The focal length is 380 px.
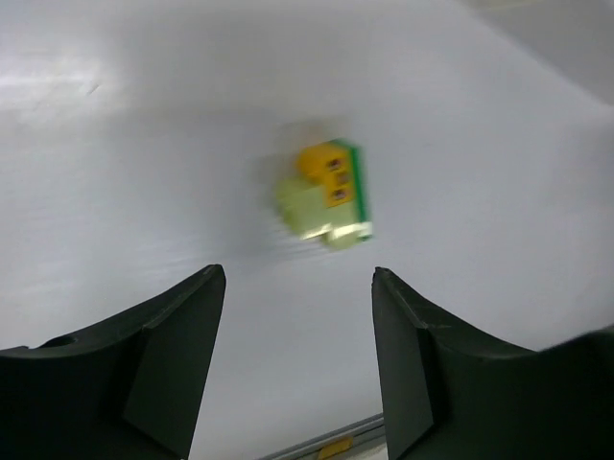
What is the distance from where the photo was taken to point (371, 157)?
0.891 feet

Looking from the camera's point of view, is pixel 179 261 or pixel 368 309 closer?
pixel 179 261

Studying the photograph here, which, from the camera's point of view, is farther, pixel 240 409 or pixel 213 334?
pixel 240 409

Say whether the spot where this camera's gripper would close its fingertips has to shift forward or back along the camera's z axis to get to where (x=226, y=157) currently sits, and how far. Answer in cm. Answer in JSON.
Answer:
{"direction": "forward", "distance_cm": 8.5}

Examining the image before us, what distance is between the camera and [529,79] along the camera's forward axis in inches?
11.74

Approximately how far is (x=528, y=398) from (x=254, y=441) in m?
0.334

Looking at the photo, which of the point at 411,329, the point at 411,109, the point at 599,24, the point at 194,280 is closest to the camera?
the point at 411,329

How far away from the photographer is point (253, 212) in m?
0.253

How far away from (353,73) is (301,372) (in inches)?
9.39

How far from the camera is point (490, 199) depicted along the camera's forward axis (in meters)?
0.330

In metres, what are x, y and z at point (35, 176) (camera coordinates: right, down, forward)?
(-0.146, -0.030, 0.200)

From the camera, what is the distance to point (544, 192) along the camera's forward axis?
35.3cm

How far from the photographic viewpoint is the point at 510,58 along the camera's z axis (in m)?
0.285

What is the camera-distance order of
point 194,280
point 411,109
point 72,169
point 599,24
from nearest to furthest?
point 194,280 → point 72,169 → point 411,109 → point 599,24

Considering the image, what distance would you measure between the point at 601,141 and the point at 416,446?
39.6cm

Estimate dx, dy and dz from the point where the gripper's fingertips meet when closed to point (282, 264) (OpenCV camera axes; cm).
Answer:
(-1.2, 0.6, 12.7)

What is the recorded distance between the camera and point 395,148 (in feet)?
0.906

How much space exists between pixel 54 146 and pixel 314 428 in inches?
12.27

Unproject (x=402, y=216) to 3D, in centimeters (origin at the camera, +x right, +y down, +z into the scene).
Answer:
(7.6, -1.4, 30.1)

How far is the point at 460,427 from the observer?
6.5 cm

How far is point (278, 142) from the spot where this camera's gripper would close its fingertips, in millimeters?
120

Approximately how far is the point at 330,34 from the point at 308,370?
0.258m

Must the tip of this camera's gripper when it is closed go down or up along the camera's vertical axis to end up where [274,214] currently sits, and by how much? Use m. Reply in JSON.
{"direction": "up", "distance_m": 0.030}

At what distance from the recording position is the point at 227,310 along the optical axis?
0.896ft

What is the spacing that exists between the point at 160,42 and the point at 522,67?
0.869 ft

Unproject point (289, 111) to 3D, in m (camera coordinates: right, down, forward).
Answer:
(-0.011, -0.077, 0.238)

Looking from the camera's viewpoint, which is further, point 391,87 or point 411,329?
point 391,87
